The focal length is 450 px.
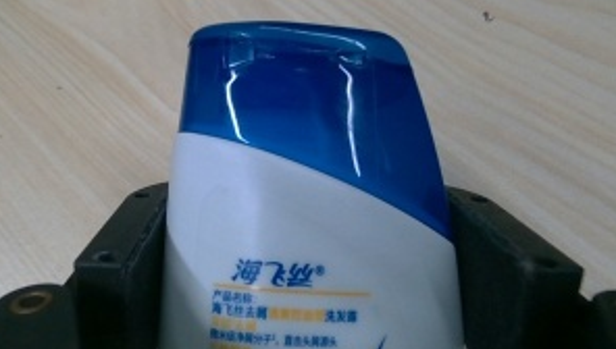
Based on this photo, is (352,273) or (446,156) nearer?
(352,273)

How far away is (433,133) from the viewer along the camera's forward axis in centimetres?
16.4

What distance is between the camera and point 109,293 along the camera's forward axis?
63 mm

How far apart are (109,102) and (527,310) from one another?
0.154 metres

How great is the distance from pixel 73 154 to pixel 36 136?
0.060 ft

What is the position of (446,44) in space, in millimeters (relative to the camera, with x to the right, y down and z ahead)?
(52, -49, 178)

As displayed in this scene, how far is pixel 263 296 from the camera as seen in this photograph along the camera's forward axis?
0.064 metres

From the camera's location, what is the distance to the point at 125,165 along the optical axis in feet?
0.515

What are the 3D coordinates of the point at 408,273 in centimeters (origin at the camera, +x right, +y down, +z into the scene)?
(1.5, 1.5, 7.0)

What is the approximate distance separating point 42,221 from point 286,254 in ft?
0.402

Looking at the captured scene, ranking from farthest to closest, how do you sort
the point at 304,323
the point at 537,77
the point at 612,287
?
1. the point at 537,77
2. the point at 612,287
3. the point at 304,323

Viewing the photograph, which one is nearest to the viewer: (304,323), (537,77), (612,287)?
(304,323)

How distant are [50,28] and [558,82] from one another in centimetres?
20.0

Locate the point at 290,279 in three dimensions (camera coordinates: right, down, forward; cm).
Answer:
(-0.3, 1.5, 6.4)

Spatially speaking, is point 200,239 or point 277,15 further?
point 277,15

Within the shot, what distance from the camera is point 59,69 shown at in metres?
0.173

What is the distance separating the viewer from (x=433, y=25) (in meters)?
0.182

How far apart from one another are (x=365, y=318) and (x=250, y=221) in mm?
21

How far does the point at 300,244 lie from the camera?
65mm

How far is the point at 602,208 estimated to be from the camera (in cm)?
15.4

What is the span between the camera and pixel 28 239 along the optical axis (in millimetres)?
146
